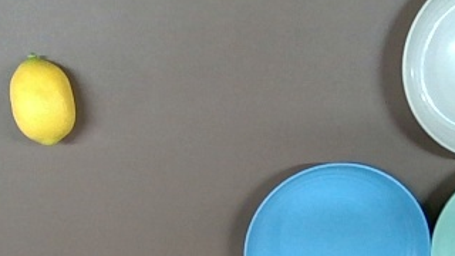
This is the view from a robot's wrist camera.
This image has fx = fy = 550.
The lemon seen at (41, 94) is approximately 6.0 centimetres in width.
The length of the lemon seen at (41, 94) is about 8.5 centimetres.
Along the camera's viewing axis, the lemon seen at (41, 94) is 53.5 centimetres out.
